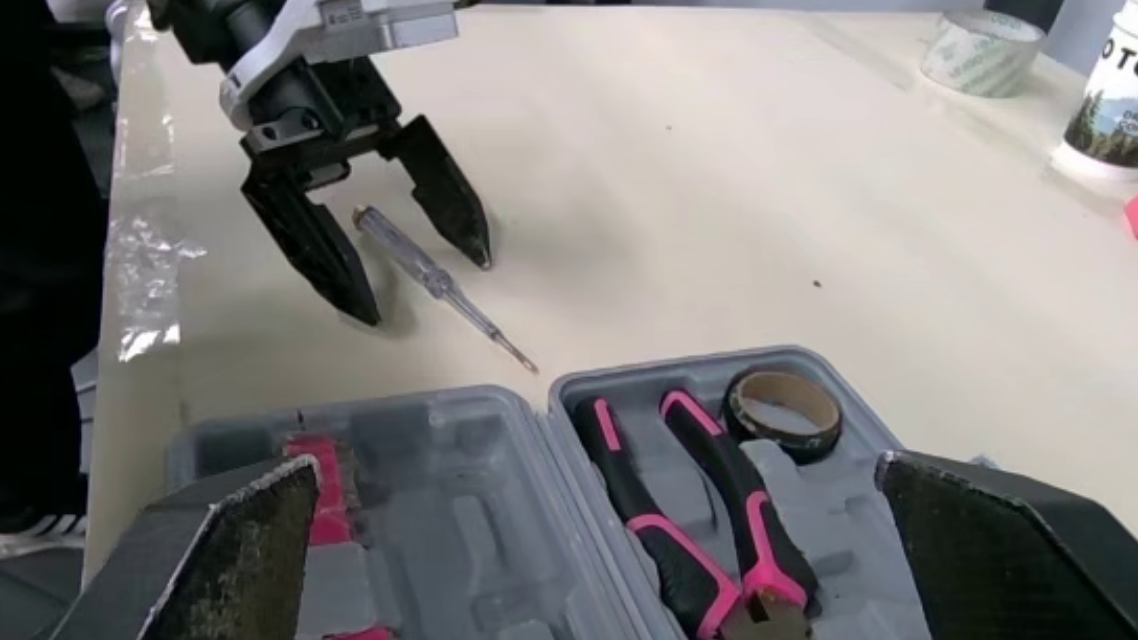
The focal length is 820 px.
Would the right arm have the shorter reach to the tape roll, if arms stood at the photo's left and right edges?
yes
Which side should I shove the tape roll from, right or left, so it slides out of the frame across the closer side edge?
left
